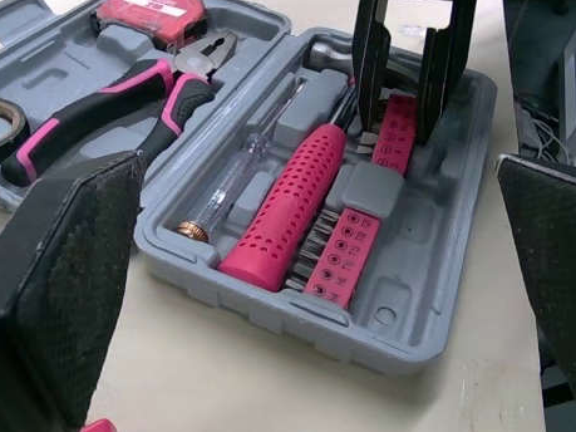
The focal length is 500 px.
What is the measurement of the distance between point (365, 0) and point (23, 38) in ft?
0.606

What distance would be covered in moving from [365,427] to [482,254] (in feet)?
0.313

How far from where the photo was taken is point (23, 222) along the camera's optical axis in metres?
0.066

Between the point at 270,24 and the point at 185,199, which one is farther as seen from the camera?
the point at 270,24

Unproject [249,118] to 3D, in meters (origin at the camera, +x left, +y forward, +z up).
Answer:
(0.019, 0.246, 0.049)

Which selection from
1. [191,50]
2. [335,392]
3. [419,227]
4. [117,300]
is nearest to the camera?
[117,300]

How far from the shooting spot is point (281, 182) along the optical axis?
21.7 centimetres

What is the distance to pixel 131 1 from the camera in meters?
0.303

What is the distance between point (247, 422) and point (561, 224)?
4.77 inches

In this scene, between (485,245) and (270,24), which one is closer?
(485,245)

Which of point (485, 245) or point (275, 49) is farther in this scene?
point (275, 49)

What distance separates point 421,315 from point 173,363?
0.295ft

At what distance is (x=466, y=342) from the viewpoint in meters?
0.184

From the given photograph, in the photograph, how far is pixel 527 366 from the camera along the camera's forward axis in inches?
7.05

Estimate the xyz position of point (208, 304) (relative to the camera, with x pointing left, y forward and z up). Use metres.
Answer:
(0.030, 0.190, -0.034)

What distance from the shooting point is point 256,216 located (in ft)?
0.678

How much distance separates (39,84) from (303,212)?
0.170 metres

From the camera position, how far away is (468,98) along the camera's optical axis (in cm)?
27.8

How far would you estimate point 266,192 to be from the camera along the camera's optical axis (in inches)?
8.72

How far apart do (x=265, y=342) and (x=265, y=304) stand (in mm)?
19

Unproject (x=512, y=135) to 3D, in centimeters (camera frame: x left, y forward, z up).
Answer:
(-12.7, 27.4, 4.6)

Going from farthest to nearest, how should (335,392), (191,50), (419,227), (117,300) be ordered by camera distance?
(191,50)
(419,227)
(335,392)
(117,300)

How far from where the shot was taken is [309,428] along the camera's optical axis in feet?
0.527
